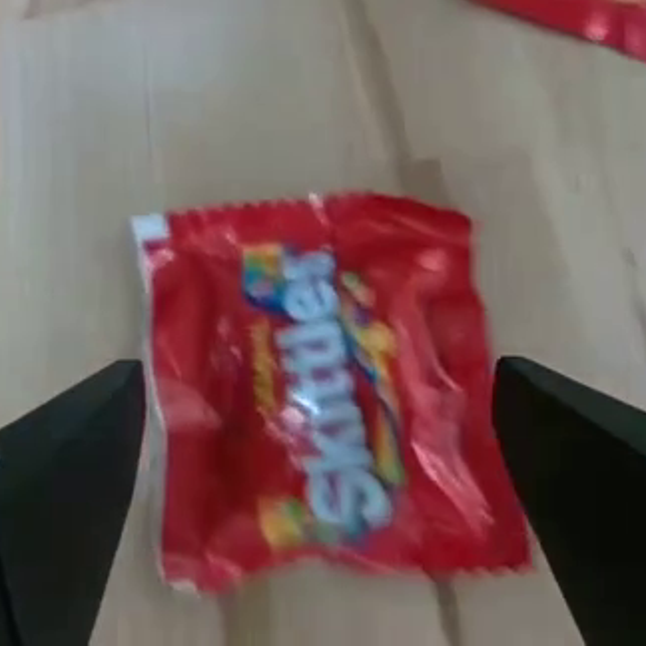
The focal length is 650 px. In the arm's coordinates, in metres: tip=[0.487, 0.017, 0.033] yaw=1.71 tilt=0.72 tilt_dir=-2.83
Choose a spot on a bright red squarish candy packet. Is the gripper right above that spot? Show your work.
Bright red squarish candy packet: pixel (318, 397)
Where the gripper would land: (346, 420)
Gap right in the image ≈ -0.005 m
Gap up in the image ≈ 0.005 m
Image right, in the arm's axes = (cos(yaw), sin(yaw)) = (cos(1.71), sin(1.71)) = (-0.139, 0.990)
Image up, in the arm's axes = (-sin(yaw), cos(yaw)) = (-0.990, -0.139)
Move = gap right · image right + gap up · image up = -0.005 · (-0.139, 0.990) + 0.005 · (-0.990, -0.139) = (-0.004, -0.006) m
New position = tip + move = (0.487, 0.017) + (-0.004, -0.006) = (0.483, 0.011) m
Distance to move = √((-0.004)² + (-0.006)²) = 0.007 m
Lined up (within 0.02 m)? 0.007 < 0.02, so yes
